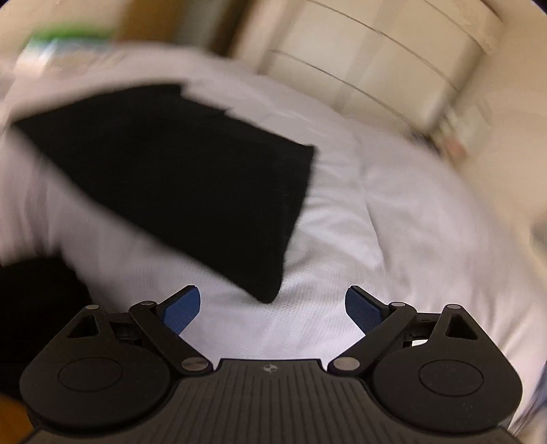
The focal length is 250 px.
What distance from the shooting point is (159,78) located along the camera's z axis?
1.835 feet

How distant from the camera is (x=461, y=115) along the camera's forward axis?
1676 millimetres

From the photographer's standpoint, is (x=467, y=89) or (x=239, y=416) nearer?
(x=239, y=416)

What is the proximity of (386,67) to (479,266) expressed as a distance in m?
2.19

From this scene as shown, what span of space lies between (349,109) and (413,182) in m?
1.92

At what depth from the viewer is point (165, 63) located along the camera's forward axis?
2.209 feet

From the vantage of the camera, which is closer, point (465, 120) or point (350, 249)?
point (350, 249)

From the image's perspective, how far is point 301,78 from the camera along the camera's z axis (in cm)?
208.8

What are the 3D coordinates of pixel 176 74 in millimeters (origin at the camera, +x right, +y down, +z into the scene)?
(-303, -499, 645)

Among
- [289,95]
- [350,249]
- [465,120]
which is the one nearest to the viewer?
[350,249]

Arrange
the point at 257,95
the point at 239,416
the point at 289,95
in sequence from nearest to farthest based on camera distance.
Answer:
the point at 239,416, the point at 257,95, the point at 289,95

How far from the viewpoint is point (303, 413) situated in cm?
4.2

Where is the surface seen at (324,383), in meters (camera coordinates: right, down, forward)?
(0.012, 0.034, 0.051)

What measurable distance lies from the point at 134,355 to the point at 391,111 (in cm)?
262.1

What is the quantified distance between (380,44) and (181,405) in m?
2.64

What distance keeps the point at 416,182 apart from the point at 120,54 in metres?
1.10

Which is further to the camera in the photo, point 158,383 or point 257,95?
point 257,95

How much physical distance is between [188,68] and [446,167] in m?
1.03

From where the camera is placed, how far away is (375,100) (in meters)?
2.04

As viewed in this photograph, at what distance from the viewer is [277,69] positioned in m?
2.07

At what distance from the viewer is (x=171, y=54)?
72.3cm

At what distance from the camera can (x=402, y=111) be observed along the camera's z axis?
6.672 ft

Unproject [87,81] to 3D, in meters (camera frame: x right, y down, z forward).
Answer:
(-0.404, -0.331, 0.367)
